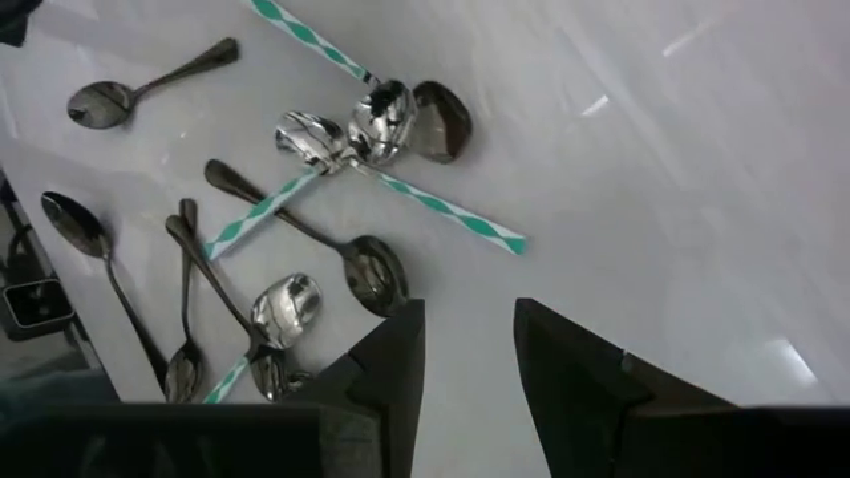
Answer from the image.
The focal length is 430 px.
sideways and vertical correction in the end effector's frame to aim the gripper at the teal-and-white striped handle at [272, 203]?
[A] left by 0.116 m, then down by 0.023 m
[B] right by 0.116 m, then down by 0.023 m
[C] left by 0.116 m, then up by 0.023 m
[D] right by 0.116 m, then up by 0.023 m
A
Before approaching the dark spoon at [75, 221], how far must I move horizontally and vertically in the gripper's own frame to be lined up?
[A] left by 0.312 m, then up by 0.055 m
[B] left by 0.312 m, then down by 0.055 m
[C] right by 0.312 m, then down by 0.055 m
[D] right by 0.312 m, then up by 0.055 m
B
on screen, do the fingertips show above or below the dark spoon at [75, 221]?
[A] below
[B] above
A
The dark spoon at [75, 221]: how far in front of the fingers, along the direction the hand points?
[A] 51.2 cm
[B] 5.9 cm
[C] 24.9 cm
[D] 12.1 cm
C
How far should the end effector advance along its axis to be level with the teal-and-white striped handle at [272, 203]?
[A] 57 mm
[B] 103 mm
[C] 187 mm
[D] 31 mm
C
